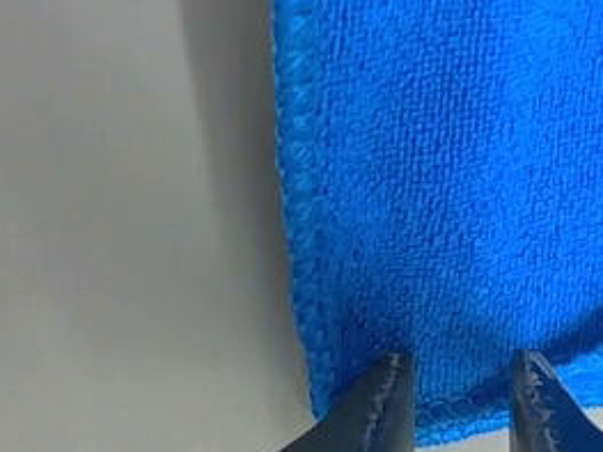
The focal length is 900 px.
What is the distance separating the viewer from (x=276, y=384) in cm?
14.9

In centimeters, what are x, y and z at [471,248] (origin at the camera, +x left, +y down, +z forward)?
(-2.8, 0.4, 14.3)

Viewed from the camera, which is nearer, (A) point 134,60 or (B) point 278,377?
(A) point 134,60

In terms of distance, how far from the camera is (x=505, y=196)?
14.1 cm

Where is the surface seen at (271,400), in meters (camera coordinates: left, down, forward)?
(0.005, 0.029, 0.150)

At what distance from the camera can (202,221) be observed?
137 millimetres

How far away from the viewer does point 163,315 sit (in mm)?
141

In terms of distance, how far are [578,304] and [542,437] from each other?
0.058 meters

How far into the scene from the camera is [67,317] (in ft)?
0.454

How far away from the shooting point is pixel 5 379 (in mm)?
140

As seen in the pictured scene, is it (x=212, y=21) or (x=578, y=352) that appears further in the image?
(x=578, y=352)

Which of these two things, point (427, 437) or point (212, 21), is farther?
point (427, 437)

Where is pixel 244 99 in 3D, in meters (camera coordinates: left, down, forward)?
(0.008, -0.018, 0.132)

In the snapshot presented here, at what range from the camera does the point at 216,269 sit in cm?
14.0

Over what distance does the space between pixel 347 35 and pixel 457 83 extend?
0.019m

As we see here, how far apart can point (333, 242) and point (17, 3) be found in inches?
2.08

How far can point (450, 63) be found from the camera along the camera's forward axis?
131 mm

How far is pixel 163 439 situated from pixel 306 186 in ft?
0.161

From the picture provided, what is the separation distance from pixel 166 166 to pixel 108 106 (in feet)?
0.037

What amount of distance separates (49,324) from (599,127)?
3.55 inches

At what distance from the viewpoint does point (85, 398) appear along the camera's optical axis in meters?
0.143
